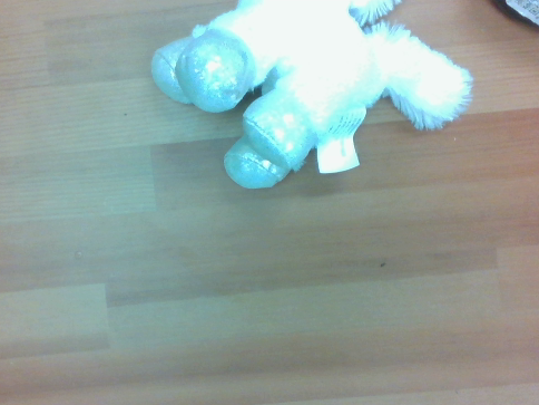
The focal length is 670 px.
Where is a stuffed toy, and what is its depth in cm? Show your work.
Pixel: (320, 55)
Edge pixels: (164, 91), (403, 27)
Size in pixels = √((403 − 164)² + (91 − 27)²) = 247 px
Physical size ≈ 15.2 cm
Depth = focal length × physical size / size in pixels = 670 × 15.2 / 247 = 41.2 cm
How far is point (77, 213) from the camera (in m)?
0.439
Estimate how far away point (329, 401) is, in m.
0.434
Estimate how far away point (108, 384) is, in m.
0.437
